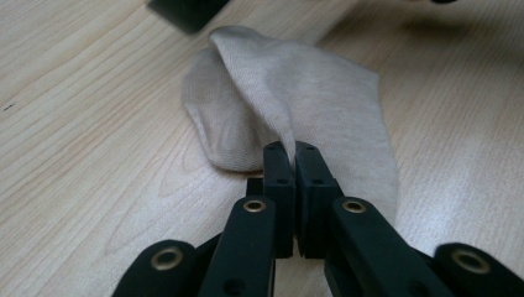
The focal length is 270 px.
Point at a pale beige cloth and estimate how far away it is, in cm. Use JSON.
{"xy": [272, 89], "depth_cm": 11.2}
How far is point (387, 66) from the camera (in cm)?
15.1
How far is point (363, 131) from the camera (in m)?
0.11
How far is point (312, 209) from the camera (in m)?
0.08
